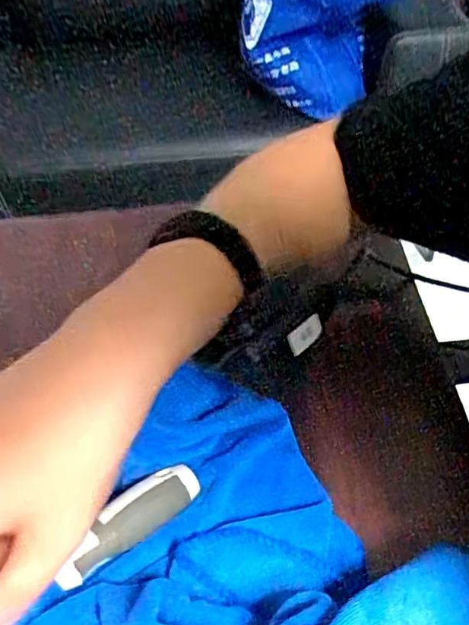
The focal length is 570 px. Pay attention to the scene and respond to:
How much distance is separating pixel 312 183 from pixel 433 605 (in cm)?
25.5

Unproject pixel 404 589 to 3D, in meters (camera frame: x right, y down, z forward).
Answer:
(0.078, 0.128, 0.234)

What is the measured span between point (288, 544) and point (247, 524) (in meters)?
0.026

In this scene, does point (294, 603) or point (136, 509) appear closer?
point (294, 603)

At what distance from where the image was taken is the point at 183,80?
1.353 meters

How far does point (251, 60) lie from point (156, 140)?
24.8cm

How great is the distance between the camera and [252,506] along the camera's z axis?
31.7 cm

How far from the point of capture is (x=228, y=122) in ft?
4.349

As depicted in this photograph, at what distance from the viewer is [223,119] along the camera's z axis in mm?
1317

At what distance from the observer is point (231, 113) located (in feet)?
4.317

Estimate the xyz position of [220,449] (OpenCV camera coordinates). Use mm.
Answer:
(-8, 84, 337)

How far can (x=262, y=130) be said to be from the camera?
135.6 cm

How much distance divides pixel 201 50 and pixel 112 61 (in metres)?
0.175

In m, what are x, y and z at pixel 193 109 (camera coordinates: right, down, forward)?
(-0.071, -0.419, 1.386)

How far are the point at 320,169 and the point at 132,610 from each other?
275mm

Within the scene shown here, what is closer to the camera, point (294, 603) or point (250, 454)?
point (294, 603)

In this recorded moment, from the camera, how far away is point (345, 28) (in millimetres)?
1273

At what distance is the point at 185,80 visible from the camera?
1.355 metres

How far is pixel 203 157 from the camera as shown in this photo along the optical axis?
4.421 feet

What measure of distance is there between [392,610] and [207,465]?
142 mm
